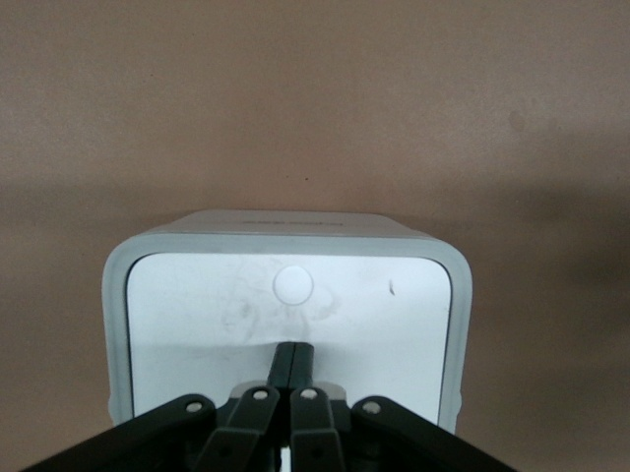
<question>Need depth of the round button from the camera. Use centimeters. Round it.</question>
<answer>roughly 16 centimetres</answer>
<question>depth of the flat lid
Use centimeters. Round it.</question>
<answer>roughly 15 centimetres</answer>
